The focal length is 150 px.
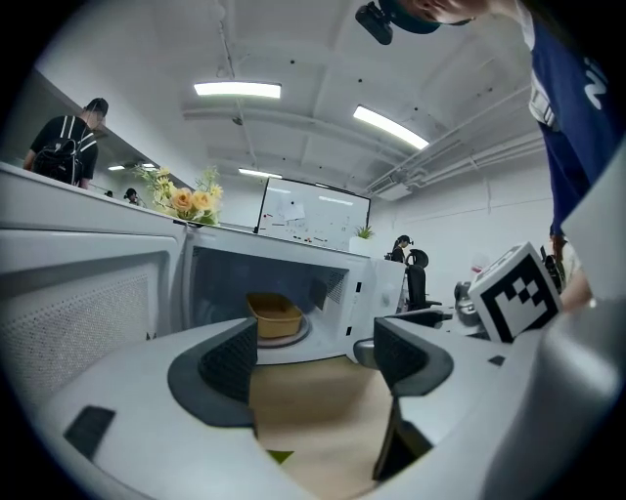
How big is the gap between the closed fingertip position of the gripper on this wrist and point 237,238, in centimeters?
17.2

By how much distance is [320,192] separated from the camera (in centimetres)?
156.4

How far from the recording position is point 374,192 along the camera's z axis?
3882 millimetres

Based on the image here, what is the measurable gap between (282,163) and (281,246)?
4.650 metres

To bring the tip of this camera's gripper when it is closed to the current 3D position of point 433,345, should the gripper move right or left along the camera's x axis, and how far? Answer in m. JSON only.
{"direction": "right", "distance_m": 0.041}

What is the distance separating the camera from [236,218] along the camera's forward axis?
421.3cm

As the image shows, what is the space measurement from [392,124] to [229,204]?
15.118 feet

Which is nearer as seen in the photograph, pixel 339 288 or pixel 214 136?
pixel 339 288

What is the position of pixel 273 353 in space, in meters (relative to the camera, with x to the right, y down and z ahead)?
(-0.077, 0.198, 0.241)

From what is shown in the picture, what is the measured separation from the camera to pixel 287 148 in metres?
3.360

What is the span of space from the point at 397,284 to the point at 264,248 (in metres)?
0.289

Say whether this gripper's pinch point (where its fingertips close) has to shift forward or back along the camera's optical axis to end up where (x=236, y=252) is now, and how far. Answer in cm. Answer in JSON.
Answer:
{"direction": "forward", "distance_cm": 9.8}

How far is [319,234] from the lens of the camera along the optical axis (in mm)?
1565

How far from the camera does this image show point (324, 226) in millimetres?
1574

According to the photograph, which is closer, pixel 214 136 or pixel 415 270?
pixel 415 270

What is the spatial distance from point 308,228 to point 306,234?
7.6 cm

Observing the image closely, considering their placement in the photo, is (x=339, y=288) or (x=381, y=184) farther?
(x=381, y=184)

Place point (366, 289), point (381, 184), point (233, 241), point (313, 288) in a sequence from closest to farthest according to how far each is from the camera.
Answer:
point (233, 241) → point (366, 289) → point (313, 288) → point (381, 184)

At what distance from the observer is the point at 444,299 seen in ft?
7.341

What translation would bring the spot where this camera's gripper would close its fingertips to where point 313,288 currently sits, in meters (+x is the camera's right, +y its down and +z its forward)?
(-0.010, 0.065, 0.321)

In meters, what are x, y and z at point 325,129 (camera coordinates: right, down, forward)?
(0.227, -2.458, 2.528)

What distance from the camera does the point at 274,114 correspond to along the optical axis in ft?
7.299

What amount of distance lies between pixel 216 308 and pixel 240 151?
4638 millimetres

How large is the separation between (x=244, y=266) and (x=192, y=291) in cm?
24.7

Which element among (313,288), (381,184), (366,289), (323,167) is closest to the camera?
(366,289)

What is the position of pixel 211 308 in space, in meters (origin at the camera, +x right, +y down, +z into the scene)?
(-0.264, 0.153, 0.322)

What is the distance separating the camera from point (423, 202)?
10.268 ft
